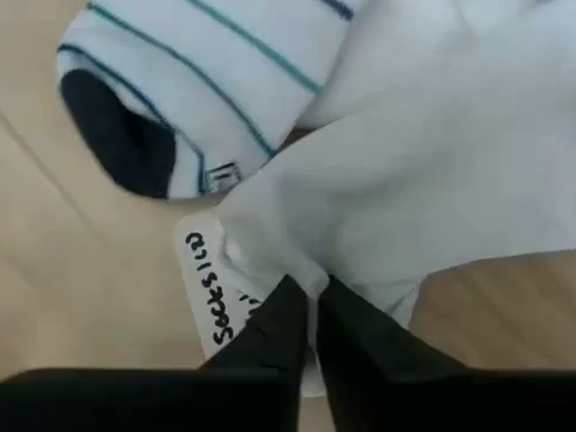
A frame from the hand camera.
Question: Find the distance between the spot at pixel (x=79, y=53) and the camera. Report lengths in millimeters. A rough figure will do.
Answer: About 109mm.

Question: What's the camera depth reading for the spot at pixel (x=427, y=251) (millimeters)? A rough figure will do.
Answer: The spot at pixel (x=427, y=251) sits about 108mm away.

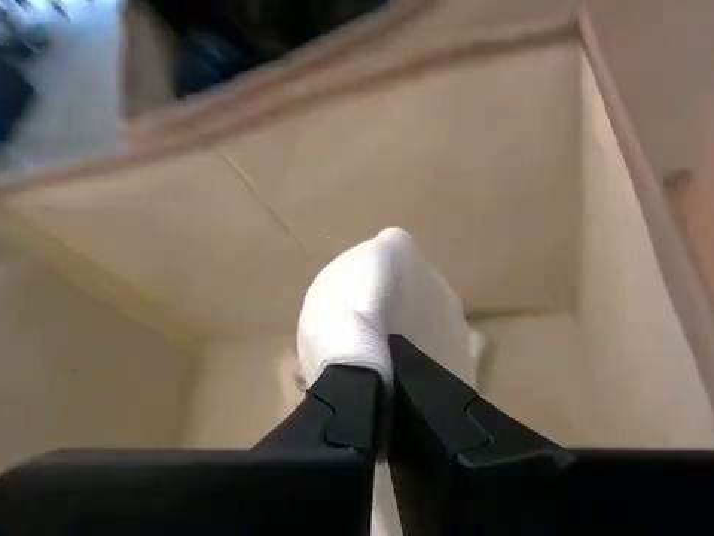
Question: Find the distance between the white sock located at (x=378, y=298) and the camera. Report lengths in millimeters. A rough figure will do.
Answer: About 105mm.

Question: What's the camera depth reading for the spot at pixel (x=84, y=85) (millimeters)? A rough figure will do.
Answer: The spot at pixel (x=84, y=85) sits about 2772mm away.

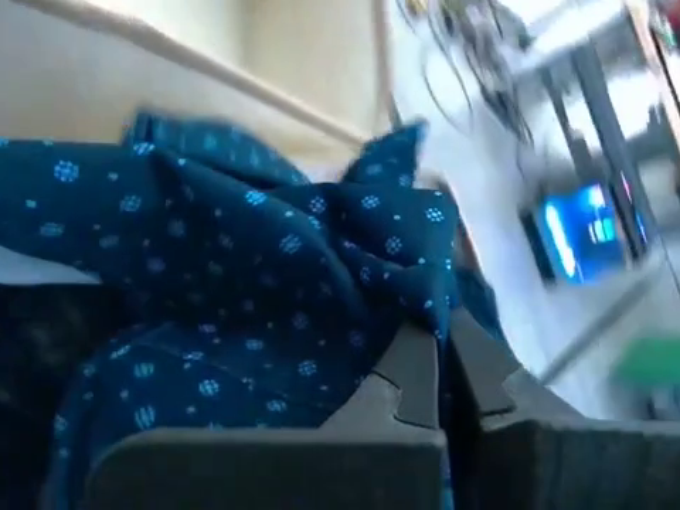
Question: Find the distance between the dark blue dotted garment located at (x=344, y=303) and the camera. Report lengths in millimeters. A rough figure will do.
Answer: About 116mm.

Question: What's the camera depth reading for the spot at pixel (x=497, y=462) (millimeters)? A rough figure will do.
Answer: The spot at pixel (x=497, y=462) sits about 59mm away.

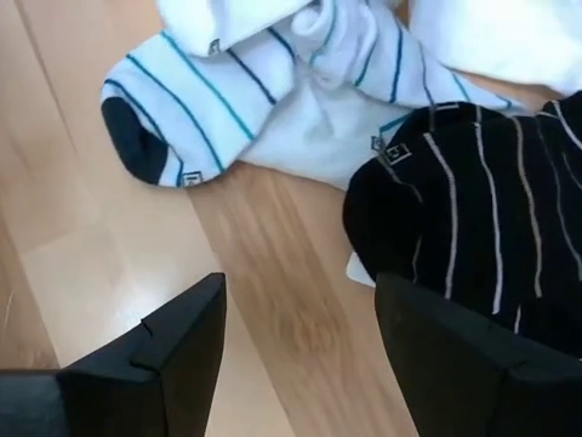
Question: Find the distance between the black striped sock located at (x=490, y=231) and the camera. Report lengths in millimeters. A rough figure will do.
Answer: About 168mm.

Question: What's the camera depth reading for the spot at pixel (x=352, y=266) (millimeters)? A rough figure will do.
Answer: The spot at pixel (x=352, y=266) sits about 194mm away.

